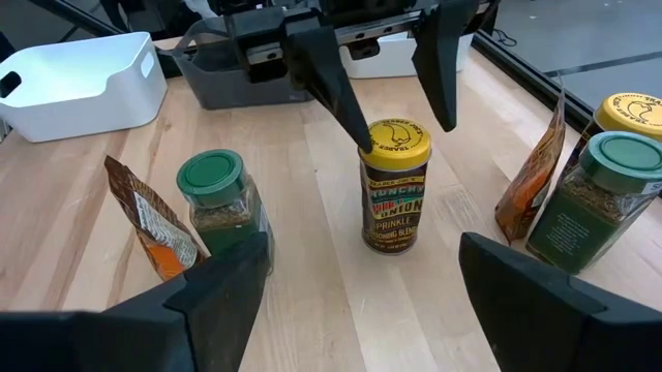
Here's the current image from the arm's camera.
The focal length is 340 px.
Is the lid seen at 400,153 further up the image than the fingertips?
Yes.
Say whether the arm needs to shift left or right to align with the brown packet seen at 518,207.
Right.
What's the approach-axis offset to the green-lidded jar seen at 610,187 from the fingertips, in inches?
3.6 inches.
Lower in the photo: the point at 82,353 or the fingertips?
The point at 82,353.
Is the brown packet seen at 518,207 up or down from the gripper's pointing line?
Down.
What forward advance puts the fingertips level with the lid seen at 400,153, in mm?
114 millimetres.
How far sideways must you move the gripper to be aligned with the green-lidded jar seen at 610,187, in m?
0.156 metres to the right.
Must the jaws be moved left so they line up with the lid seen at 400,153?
No.
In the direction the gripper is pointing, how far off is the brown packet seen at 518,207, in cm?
14.6 centimetres.
